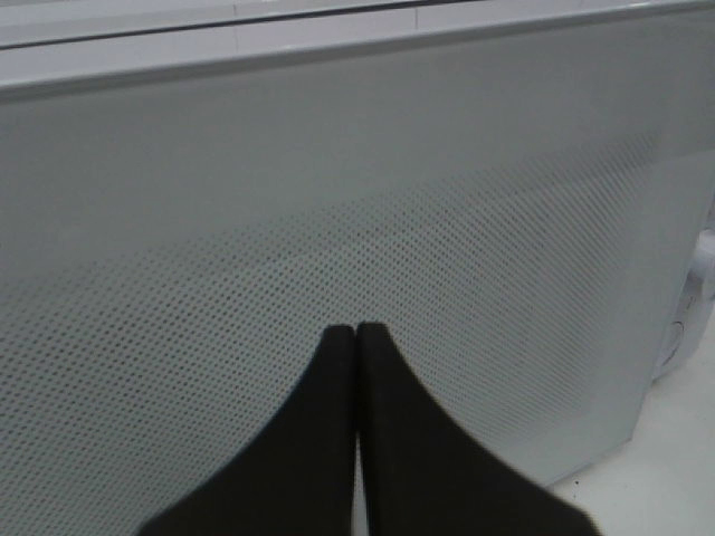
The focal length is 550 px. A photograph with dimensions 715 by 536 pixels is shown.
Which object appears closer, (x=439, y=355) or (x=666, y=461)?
(x=439, y=355)

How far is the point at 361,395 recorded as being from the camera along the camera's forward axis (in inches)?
3.83

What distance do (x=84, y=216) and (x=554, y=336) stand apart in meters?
0.200

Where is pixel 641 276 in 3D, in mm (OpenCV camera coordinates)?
(134, 15, 261)

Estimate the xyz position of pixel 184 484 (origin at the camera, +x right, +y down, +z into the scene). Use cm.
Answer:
(-6.0, 8.5, 19.7)

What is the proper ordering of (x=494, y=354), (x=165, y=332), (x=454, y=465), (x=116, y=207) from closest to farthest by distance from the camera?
1. (x=454, y=465)
2. (x=116, y=207)
3. (x=165, y=332)
4. (x=494, y=354)

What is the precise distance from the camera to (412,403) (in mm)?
86

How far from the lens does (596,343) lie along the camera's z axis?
10.57 inches

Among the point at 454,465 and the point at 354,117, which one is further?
the point at 354,117

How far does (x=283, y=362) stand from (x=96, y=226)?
0.254ft

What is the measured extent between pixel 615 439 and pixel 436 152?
0.763 feet

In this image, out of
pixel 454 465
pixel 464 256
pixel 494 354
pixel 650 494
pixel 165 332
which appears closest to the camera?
pixel 454 465

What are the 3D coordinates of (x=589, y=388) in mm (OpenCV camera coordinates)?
(119, 74, 284)

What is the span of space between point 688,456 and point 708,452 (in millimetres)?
13

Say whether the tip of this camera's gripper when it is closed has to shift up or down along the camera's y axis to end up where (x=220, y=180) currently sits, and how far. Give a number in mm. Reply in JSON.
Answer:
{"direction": "up", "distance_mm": 50}

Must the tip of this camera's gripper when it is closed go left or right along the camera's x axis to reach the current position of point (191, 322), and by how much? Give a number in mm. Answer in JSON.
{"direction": "left", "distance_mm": 51}

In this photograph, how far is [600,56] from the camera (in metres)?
0.192

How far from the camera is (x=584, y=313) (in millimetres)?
254

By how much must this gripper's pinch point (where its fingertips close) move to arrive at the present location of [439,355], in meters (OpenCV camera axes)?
(0.034, 0.014, 0.104)

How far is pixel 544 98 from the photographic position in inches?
7.47

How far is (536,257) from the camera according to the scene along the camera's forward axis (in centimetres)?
22.4

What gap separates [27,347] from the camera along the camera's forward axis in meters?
0.153

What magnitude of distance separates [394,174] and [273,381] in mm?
84

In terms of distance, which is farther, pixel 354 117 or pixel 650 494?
pixel 650 494

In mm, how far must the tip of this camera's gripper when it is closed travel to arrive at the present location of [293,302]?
67

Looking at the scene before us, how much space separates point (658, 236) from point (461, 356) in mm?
108

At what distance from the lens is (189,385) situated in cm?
18.0
